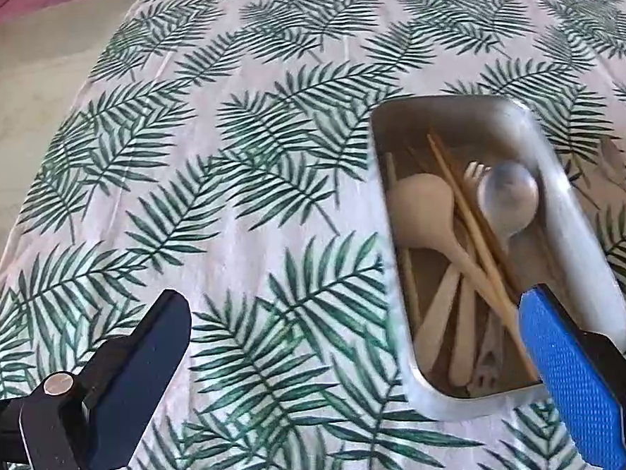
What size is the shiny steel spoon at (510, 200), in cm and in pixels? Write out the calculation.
True span ≈ 4.6 cm
Edge pixels: (487, 169), (528, 224)
Span in pixels = √((528 - 487)² + (224 - 169)²) = 69 px
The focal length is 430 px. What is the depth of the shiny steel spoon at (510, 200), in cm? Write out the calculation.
Distance = focal length × true span / span in pixels = 430 × 4.6 / 69 = 28.7 cm
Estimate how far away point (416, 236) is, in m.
0.260
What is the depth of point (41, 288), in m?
0.249
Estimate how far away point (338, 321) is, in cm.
24.7
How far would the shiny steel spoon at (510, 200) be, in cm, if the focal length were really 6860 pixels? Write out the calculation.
Distance = focal length × true span / span in pixels = 6860 × 4.6 / 69 = 457.3 cm
